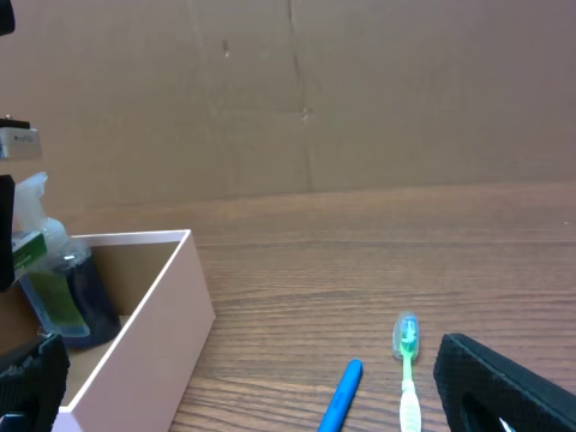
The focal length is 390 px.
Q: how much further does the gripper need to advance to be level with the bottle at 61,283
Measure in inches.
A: About 8.8in
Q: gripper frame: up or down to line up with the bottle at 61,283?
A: Down
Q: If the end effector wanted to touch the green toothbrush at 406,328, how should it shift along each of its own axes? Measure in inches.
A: 5.0in right, 5.6in down, 6.9in forward
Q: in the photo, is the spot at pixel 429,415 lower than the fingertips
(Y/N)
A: Y
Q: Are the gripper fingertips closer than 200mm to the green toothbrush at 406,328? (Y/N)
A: N
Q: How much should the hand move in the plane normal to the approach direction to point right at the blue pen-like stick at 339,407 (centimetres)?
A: 6.4cm right, 16.3cm down
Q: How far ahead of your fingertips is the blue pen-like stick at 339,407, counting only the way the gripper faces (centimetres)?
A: About 11.8cm
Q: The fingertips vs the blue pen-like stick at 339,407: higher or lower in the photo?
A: Higher
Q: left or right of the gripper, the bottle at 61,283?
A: Left
